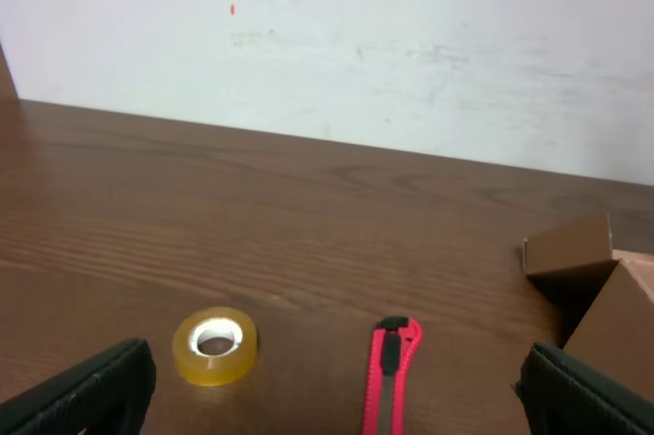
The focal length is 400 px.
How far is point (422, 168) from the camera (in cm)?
56.9
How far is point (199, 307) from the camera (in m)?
0.319
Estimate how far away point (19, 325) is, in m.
0.289
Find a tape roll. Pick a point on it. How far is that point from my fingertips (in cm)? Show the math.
Where the fingertips would meet: pixel (331, 363), depth ≈ 9.5 cm
Tape roll: pixel (213, 323), depth ≈ 28.7 cm
Ahead = object depth - fingertip depth = 28.7 - 9.5 = 19.2 cm
Right of the fingertips ≈ -8.7 cm
Down from the fingertips ≈ 4.0 cm
Total distance = √(ahead² + right² + down²) = √(19.2² + (-8.7)² + 4.0²) = 21.5 cm
